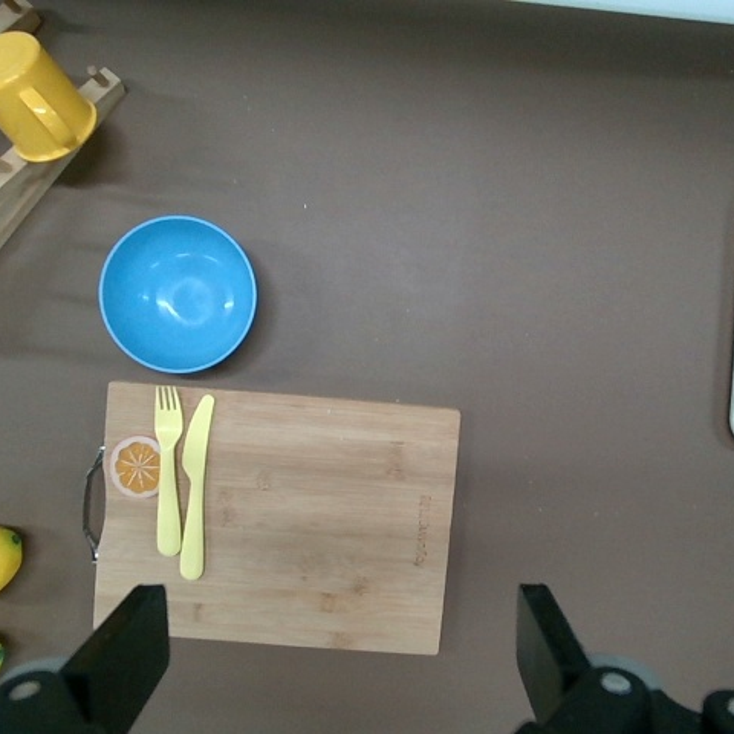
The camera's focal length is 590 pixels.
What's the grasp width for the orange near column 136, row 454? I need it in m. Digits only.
0.045

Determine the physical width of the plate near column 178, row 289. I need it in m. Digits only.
0.134

